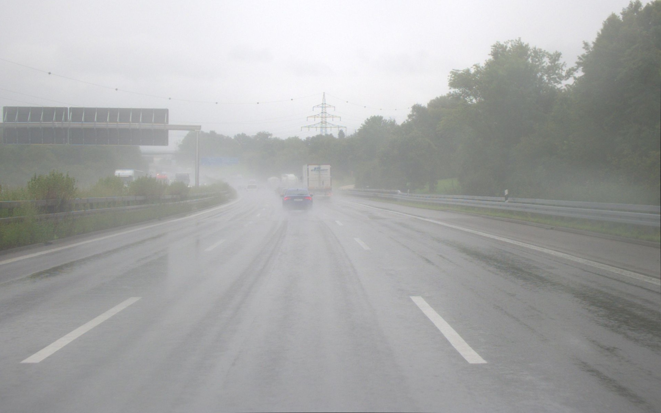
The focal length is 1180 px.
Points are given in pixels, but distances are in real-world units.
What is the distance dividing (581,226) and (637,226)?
454cm

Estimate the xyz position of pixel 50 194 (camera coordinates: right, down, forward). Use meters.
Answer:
(-8.60, -0.23, 36.48)

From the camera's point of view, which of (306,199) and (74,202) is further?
(306,199)

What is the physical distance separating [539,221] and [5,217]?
21982 mm

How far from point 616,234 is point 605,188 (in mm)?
26879

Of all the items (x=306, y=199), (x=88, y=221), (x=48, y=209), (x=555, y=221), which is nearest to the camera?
(x=48, y=209)

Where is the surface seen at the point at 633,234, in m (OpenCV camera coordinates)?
(8.20, 0.86, 31.65)

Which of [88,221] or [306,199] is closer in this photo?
[88,221]

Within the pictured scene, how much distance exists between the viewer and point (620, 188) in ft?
193

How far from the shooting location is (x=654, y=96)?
237 ft

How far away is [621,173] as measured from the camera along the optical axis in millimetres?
65132

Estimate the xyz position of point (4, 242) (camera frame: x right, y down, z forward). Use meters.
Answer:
(-7.43, 0.91, 27.11)

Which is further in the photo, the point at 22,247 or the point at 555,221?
the point at 555,221

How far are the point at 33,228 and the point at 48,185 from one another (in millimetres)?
6629

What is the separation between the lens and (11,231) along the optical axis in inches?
1078

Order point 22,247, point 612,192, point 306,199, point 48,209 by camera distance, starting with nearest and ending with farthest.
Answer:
point 22,247, point 48,209, point 612,192, point 306,199

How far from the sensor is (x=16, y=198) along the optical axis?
34.9 m

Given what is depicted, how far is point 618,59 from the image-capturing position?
77299 mm

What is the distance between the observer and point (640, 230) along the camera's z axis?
32964mm

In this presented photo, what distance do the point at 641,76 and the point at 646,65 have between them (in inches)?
31.2

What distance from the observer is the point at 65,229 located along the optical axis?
33.5 m

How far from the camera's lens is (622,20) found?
78.1 m

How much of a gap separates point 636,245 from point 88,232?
1711cm
